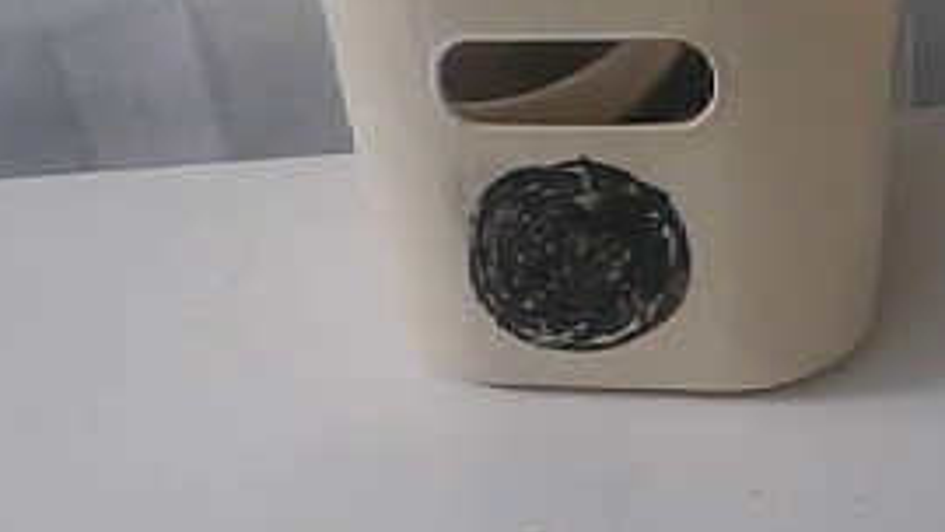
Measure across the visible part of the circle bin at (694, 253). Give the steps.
Actual size ≈ 15.7 cm
Opposite edges: (337, 71), (890, 71)
Size in the image = 890 - 337 = 553 px
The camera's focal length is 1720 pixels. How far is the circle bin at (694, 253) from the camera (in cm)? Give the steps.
Distance = focal length × actual size / size in the image = 1720 × 15.7 / 553 = 48.8 cm
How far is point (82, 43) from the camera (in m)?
0.781
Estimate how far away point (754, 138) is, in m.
0.469
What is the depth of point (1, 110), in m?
0.798
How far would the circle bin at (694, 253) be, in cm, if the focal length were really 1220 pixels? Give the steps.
Distance = focal length × actual size / size in the image = 1220 × 15.7 / 553 = 34.6 cm
